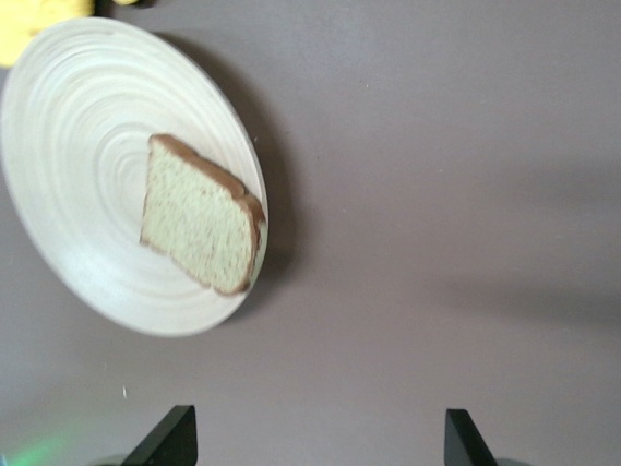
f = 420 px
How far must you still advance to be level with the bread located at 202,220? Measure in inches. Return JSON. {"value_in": 8.8}
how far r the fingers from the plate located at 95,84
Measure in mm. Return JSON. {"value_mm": 386}
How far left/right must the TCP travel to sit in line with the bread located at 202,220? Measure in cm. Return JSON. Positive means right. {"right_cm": -12.0}
